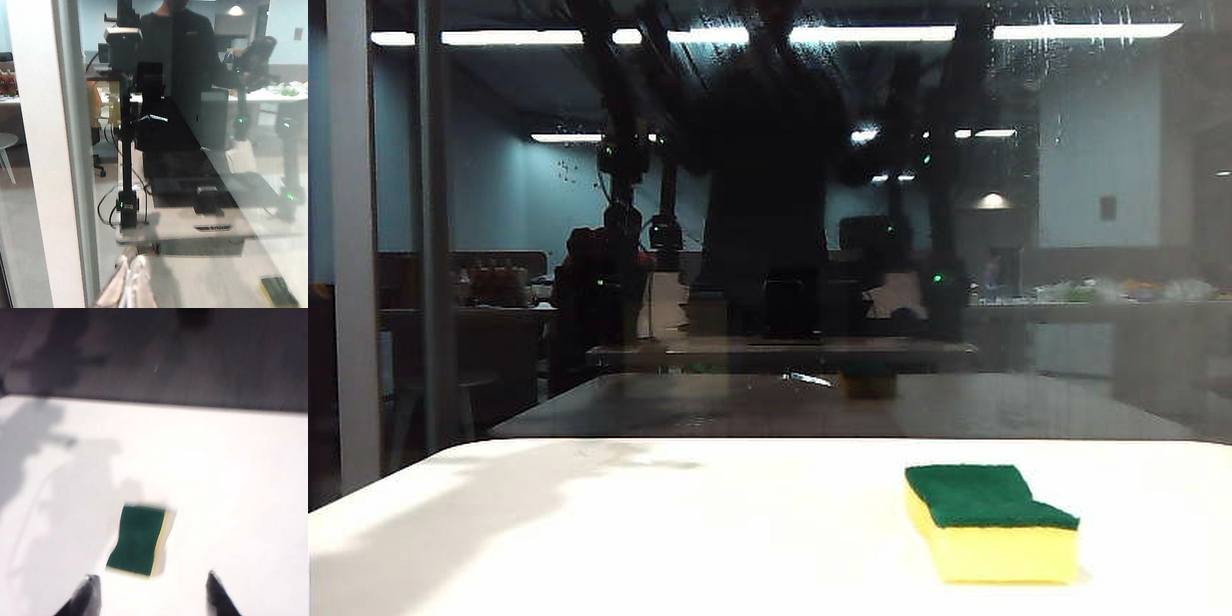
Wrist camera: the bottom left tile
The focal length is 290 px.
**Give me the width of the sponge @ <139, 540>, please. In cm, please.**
7.4 cm

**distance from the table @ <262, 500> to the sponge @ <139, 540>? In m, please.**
0.200 m

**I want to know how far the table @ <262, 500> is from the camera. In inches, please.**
18.0 in

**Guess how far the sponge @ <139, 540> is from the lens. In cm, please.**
44.2 cm

